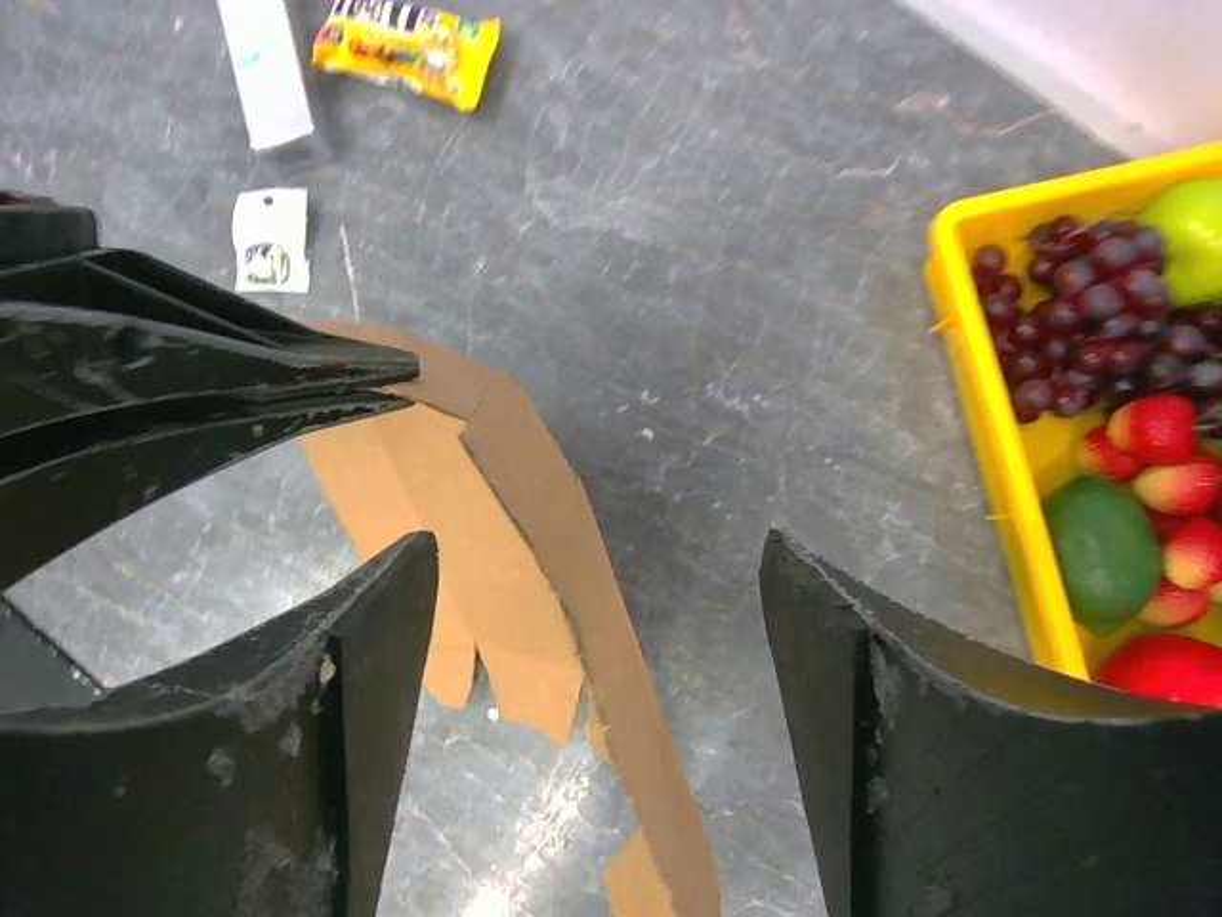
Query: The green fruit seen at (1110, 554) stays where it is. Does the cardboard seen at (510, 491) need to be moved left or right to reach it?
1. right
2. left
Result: 1.
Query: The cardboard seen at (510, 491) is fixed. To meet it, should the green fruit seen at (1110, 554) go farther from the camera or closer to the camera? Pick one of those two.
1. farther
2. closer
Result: 2.
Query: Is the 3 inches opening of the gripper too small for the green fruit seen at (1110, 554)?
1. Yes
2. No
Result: 2.
